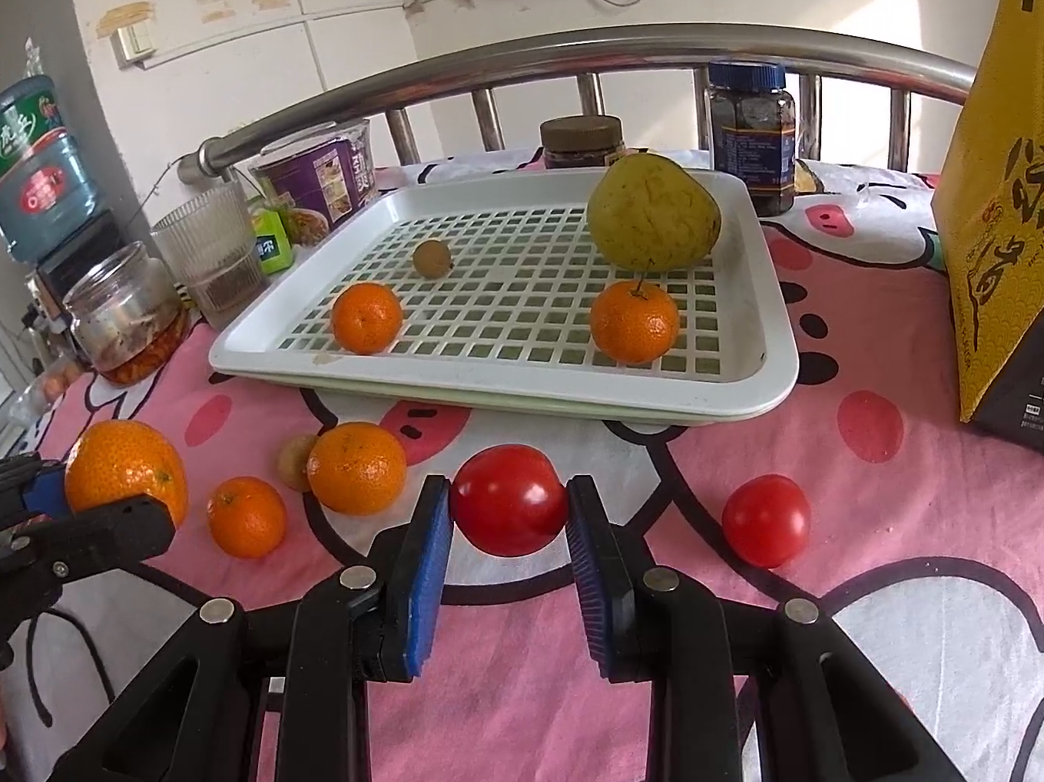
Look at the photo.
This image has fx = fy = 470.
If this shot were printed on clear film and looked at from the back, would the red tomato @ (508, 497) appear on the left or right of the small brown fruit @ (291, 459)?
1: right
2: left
2: left
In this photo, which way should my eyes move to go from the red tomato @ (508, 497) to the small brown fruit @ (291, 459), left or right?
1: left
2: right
1: left
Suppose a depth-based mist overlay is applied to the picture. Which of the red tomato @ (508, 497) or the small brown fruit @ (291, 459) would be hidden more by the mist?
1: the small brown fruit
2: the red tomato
1: the small brown fruit
